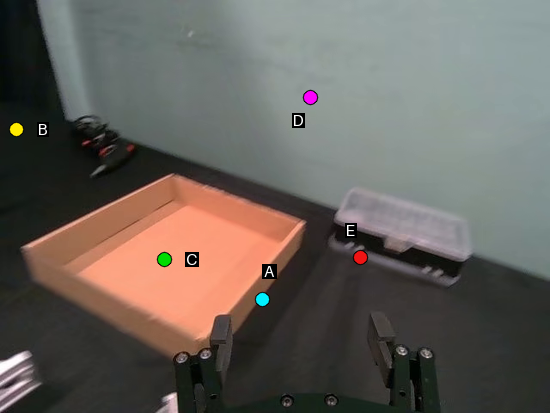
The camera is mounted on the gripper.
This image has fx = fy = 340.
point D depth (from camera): 75 cm
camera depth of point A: 34 cm
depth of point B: 63 cm
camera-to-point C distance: 37 cm
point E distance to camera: 42 cm
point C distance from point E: 23 cm
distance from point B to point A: 60 cm
